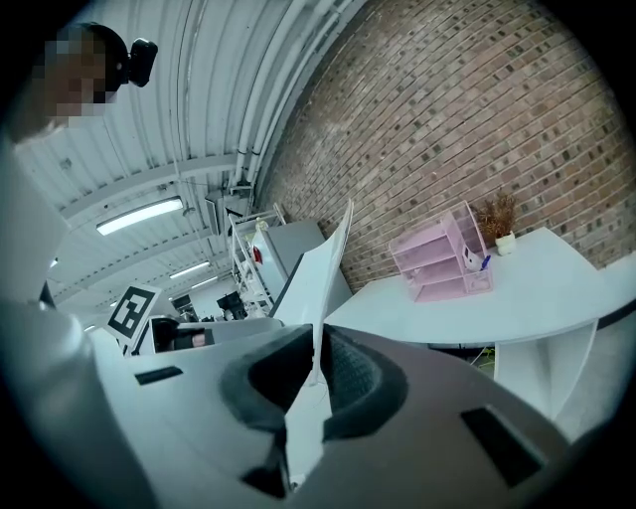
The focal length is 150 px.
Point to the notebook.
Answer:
(319, 261)

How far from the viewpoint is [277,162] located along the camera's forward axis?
5.171 feet

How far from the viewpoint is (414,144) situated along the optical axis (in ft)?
2.02

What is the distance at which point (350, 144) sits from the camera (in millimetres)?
889

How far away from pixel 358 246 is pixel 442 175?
74.8cm

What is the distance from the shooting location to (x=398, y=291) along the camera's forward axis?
75.2cm

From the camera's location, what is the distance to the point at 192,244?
2833 millimetres

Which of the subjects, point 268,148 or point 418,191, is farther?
point 268,148

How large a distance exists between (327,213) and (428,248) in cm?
95.5

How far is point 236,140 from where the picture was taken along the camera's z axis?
1.45 m

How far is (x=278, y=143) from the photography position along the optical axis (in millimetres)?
1441

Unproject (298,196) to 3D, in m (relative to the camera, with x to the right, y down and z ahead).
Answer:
(-0.209, -0.602, 1.510)

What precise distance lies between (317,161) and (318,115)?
1.262 ft

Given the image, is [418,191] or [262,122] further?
[262,122]

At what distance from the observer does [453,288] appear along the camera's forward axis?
453 millimetres

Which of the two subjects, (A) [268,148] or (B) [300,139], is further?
(A) [268,148]

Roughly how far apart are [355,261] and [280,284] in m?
0.64

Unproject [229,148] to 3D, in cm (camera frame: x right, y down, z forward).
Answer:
(-112.7, -132.5, 149.6)
